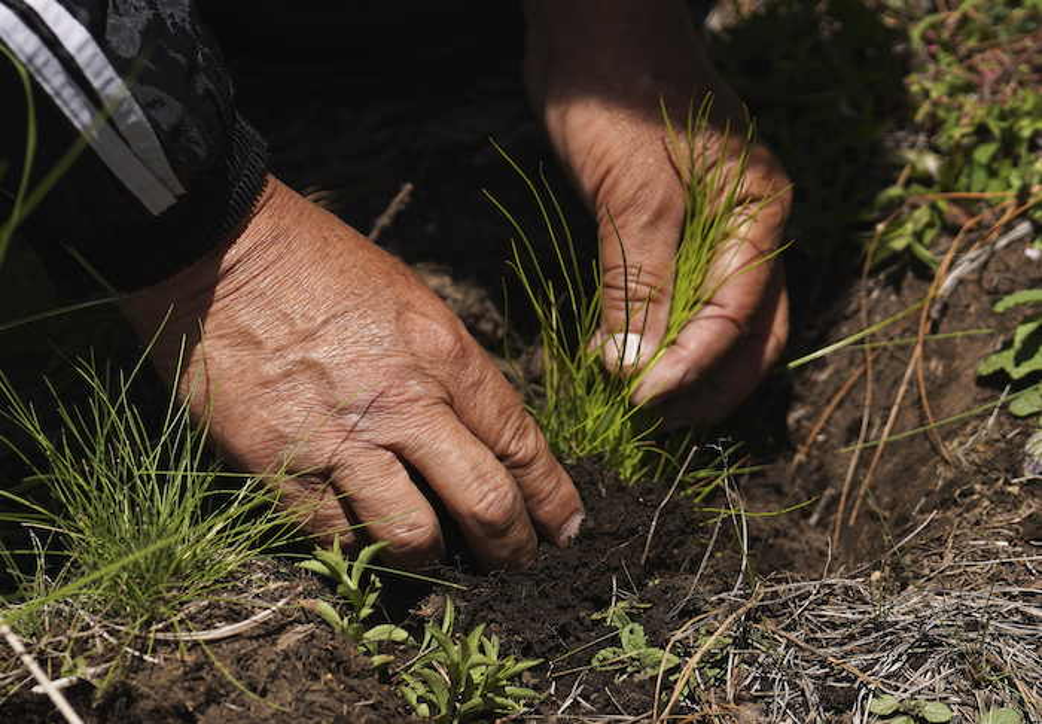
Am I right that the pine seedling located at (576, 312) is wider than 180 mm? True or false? False.
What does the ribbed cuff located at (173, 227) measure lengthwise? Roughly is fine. 82 mm.
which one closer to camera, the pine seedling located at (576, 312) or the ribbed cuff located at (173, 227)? The ribbed cuff.
